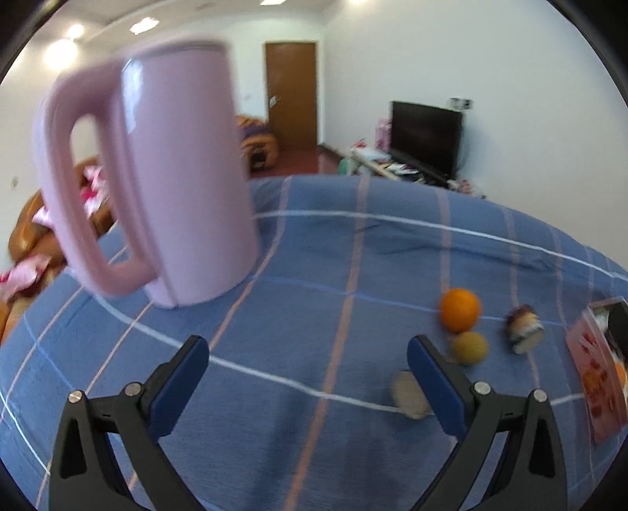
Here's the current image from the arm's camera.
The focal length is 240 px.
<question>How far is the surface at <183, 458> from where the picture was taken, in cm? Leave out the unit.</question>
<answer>9.5</answer>
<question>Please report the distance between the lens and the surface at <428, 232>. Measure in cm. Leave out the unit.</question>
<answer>22.1</answer>
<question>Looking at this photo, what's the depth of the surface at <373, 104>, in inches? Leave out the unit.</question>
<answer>80.2</answer>
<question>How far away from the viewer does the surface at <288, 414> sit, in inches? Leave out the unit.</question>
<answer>5.0</answer>
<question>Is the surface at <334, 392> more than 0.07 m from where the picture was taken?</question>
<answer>yes</answer>
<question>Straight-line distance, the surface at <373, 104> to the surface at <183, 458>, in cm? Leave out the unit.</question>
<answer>278.9</answer>
